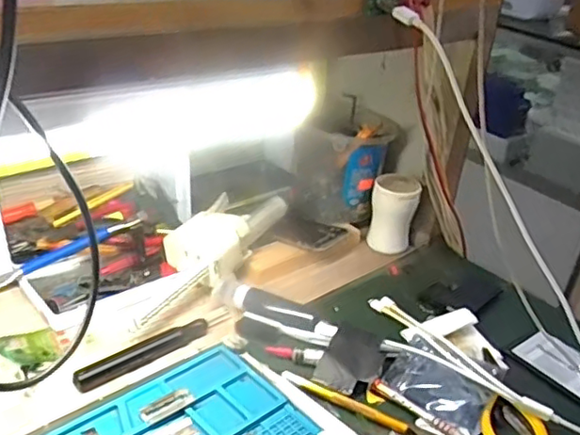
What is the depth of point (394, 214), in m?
0.682
